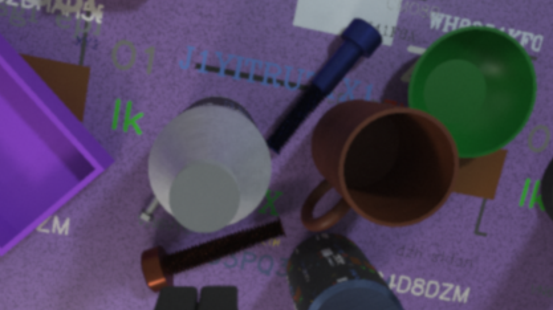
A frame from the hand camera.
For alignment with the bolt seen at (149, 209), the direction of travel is left.
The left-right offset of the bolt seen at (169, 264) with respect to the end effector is 5.0 cm to the left.
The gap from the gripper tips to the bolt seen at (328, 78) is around 30.1 cm.
